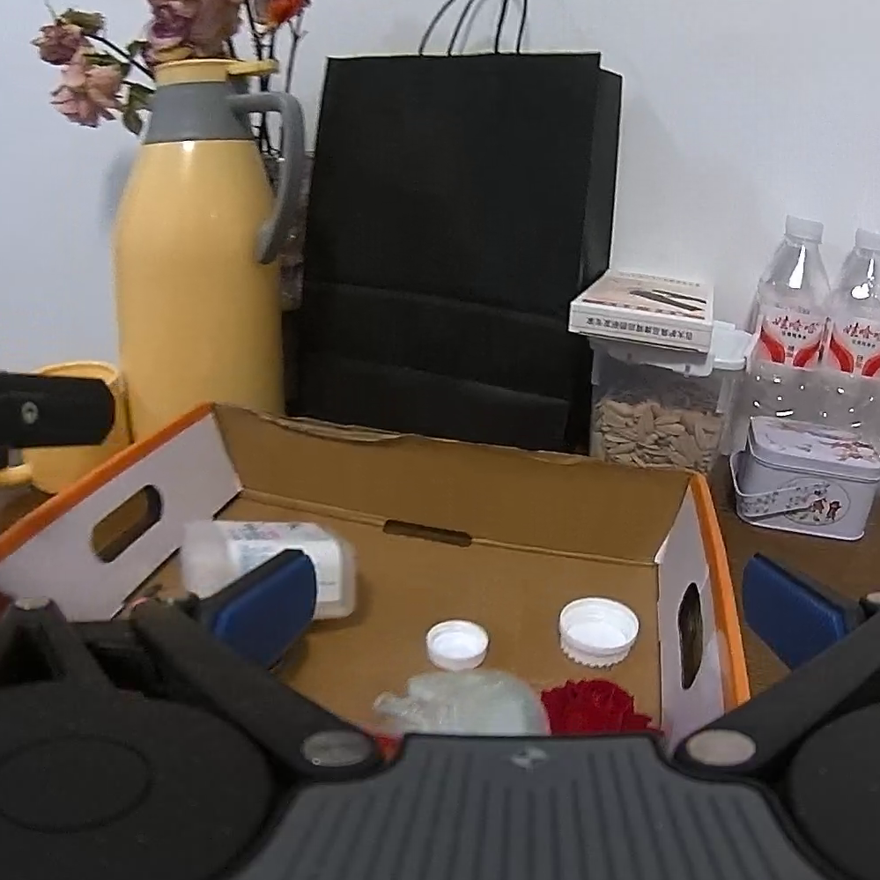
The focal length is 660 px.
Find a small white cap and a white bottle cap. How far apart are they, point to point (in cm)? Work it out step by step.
Small white cap: at (454, 642), depth ≈ 30.3 cm
White bottle cap: at (802, 228), depth ≈ 48.3 cm
Offset in the image plane ≈ 36.2 cm
Depth offset = 48.3 − 30.3 = 18.0 cm
Distance = √(offset in the image plane² + depth offset²) = √(36.2² + 18.0²) = 40.4 cm
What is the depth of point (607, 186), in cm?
49.5
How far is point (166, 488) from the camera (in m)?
0.35
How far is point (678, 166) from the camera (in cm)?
53.1
